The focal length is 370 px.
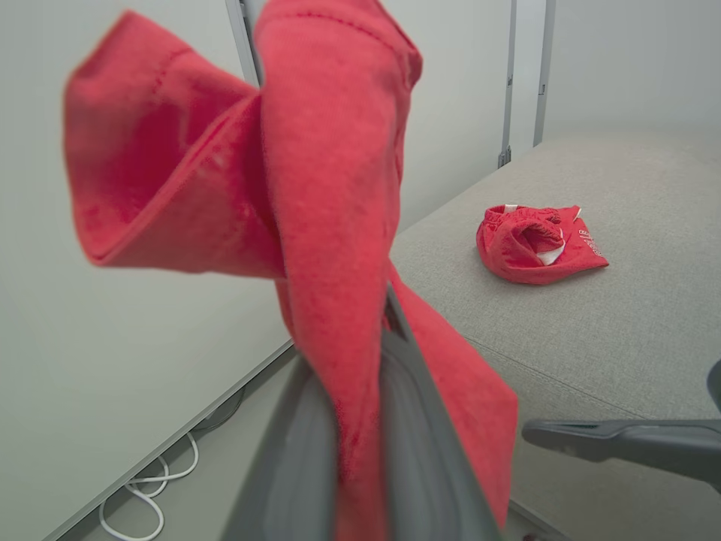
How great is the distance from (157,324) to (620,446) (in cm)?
67.0

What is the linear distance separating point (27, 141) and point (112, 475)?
0.557 metres

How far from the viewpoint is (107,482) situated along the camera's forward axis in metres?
0.637

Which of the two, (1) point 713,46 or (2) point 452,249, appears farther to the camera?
(1) point 713,46

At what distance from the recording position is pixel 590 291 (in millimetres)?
449

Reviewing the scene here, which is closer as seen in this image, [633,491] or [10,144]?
[633,491]

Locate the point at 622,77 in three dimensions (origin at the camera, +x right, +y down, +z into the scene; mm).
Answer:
(818, -602, 1081)

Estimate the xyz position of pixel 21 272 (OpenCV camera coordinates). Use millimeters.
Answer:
(-445, 3, 471)

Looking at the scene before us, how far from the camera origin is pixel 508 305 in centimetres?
46.5

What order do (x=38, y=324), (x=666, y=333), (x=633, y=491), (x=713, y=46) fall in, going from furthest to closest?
(x=713, y=46) → (x=38, y=324) → (x=666, y=333) → (x=633, y=491)

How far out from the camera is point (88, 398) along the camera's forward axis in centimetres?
57.9

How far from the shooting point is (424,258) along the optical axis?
58.9 cm

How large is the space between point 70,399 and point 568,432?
686 mm

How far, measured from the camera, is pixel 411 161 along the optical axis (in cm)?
101.9

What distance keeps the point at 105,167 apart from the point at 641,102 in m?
1.451

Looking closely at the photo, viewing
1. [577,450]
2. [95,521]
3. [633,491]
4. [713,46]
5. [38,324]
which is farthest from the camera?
[713,46]

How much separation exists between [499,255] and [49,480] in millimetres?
757

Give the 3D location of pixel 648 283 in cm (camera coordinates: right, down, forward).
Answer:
(36.2, 1.7, 44.5)

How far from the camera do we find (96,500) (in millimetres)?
628

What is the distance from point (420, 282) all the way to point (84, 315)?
1.649 feet

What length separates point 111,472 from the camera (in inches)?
25.12

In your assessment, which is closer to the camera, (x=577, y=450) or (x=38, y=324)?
(x=577, y=450)

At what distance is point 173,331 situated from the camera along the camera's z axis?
2.161 feet
